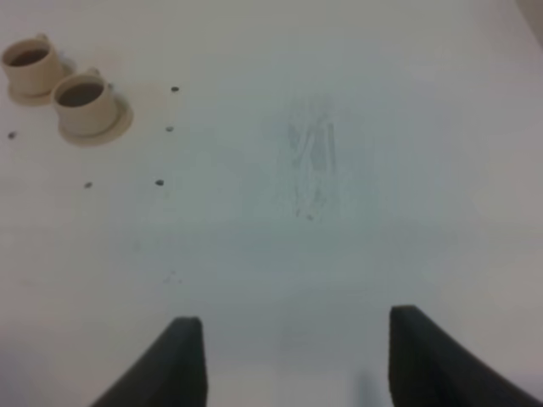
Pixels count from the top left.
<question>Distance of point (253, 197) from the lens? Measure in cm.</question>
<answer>Approximately 47.4 cm</answer>
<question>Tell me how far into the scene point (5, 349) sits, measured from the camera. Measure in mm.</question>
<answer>Approximately 390 mm</answer>
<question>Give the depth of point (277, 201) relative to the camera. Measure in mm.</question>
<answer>Approximately 470 mm</answer>
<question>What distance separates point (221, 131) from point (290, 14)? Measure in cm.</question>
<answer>Approximately 22.2 cm</answer>
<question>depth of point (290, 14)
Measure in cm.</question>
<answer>Approximately 66.0 cm</answer>
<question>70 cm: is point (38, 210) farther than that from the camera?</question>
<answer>No</answer>
